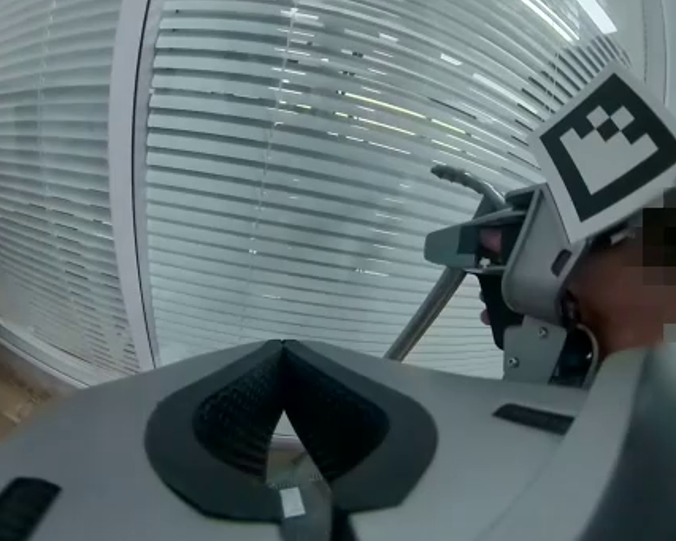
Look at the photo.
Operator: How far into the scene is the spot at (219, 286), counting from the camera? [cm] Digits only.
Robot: 32.6
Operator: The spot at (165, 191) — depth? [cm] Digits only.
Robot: 23.1
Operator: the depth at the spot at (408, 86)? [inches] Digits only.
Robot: 9.1
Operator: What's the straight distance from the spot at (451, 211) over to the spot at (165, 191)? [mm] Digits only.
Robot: 383
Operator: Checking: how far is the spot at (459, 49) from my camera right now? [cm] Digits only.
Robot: 21.4
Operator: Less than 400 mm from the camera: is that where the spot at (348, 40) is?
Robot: Yes
